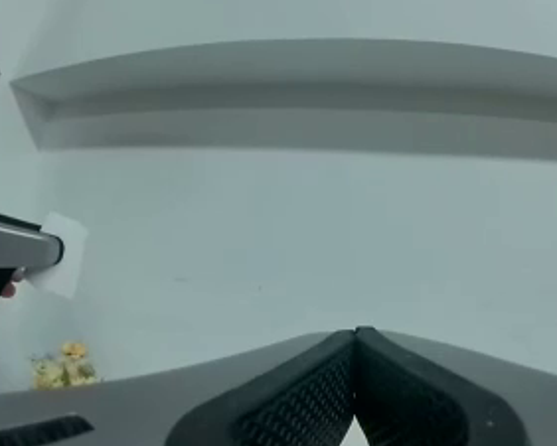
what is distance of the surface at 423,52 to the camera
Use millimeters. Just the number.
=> 413
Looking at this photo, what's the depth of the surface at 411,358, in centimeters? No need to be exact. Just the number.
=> 8
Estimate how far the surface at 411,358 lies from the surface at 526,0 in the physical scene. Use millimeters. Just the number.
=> 656
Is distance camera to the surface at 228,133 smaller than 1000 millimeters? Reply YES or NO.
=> YES
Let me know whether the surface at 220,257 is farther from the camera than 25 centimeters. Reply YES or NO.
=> YES
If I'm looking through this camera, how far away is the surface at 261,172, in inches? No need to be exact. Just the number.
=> 24
